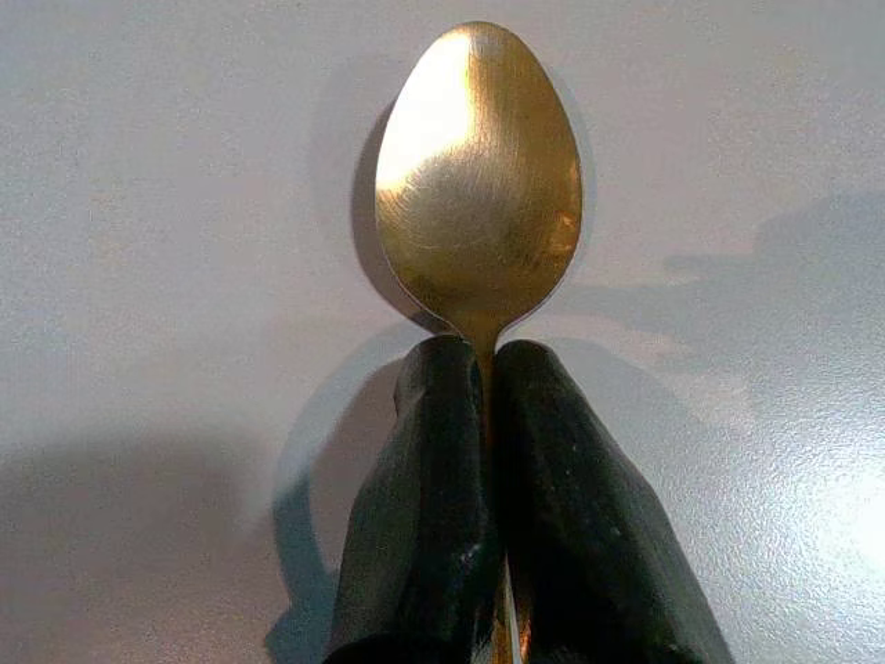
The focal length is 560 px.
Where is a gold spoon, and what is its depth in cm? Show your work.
Pixel: (477, 180)
Edges: (379, 156), (568, 260)
Size in pixels = √((568 − 379)² + (260 − 156)²) = 216 px
True size ≈ 4.1 cm
Depth = focal length × true size ÷ size in pixels = 560 × 4.1 ÷ 216 = 10.6 cm
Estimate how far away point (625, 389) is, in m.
0.104
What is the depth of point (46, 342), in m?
0.109
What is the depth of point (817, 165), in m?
0.113
